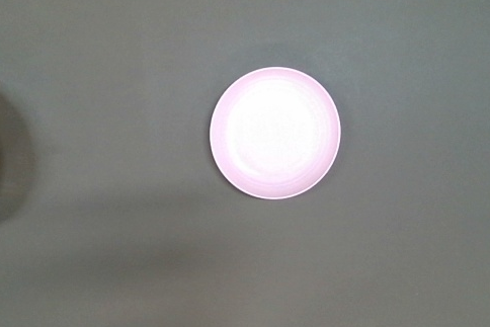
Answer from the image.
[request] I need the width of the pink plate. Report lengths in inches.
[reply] Approx. 7.9 in
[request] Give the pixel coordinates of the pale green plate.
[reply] The camera can't see the pale green plate from here.
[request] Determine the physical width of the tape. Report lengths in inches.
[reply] I don't see the tape anywhere in the frame.
